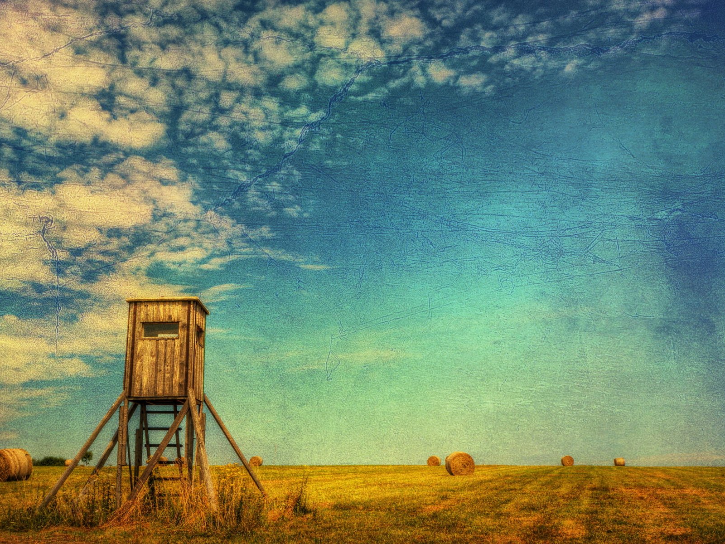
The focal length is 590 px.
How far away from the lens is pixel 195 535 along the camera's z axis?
12.2 meters

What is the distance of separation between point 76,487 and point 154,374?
3.76 meters

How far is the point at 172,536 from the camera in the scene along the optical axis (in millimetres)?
11982

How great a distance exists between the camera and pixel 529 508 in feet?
52.1

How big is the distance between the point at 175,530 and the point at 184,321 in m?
5.20

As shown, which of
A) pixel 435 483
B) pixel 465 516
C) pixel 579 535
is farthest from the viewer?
pixel 435 483

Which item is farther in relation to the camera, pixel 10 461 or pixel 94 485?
pixel 10 461

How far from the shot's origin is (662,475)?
29.6m

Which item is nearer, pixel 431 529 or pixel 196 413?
pixel 431 529

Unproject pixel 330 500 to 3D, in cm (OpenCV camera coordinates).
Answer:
(-95, 680, 1765)

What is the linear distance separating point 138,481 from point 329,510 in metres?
4.77

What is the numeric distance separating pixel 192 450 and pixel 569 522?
373 inches

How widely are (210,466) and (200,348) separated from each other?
10.6ft

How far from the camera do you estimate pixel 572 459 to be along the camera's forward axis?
45.5 meters

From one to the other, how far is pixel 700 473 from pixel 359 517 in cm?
2642

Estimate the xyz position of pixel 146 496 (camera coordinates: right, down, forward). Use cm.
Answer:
(-530, 552, 1457)

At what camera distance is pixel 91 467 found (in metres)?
36.8

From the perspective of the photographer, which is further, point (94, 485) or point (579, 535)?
point (94, 485)

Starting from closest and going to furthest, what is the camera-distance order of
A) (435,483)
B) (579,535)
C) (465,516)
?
(579,535), (465,516), (435,483)

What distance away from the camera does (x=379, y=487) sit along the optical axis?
73.7ft

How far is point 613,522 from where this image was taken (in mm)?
13592

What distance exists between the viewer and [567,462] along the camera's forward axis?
45112 mm

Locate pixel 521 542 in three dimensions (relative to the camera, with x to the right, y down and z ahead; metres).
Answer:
(2.99, 5.10, 11.20)
